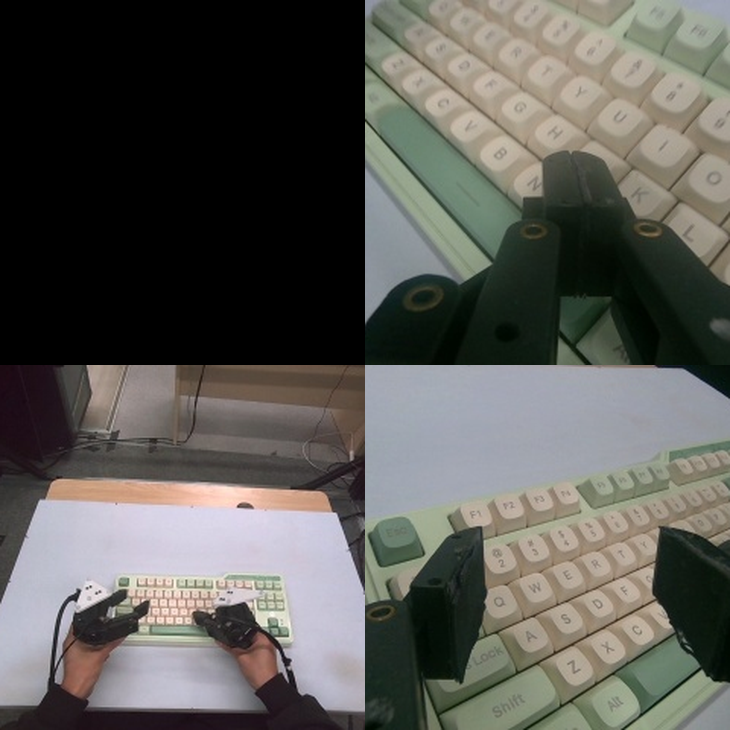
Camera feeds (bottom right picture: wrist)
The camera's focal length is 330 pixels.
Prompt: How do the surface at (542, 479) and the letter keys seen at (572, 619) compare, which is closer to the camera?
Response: That's the letter keys seen at (572, 619).

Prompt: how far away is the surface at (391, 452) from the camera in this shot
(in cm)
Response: About 23 cm.

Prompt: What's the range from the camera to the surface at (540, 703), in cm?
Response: That's 12 cm.

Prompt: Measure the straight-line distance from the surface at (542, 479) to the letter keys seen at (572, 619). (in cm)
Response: Estimated: 14 cm.

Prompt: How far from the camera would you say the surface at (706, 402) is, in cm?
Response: Roughly 48 cm.

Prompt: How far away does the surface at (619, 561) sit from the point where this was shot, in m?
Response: The surface at (619, 561) sits about 0.17 m away.

